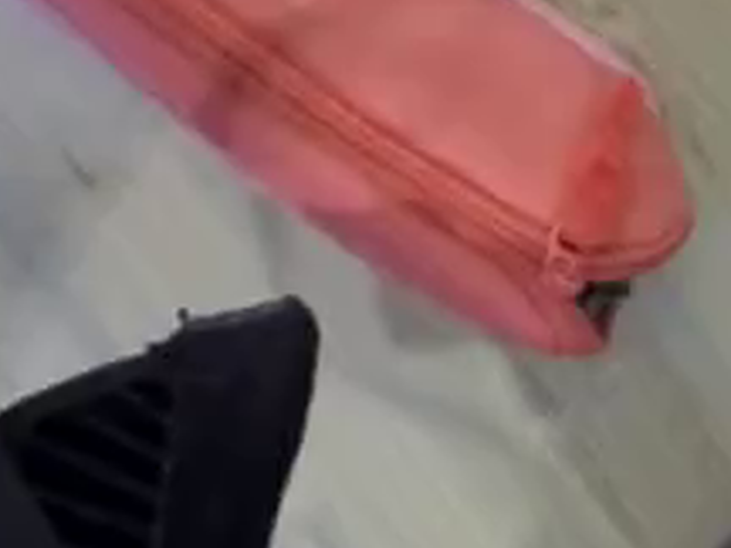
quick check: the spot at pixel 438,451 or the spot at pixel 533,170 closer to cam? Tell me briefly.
The spot at pixel 533,170 is closer to the camera.
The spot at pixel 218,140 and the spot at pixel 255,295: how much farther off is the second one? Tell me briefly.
Around 94 millimetres deeper.
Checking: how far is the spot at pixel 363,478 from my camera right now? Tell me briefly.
The spot at pixel 363,478 sits about 427 millimetres away.
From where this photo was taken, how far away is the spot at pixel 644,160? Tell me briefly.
Somewhere near 331 millimetres.
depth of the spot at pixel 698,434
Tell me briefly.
407 millimetres, roughly.
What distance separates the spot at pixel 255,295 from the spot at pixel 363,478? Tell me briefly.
It comes to 73 millimetres.
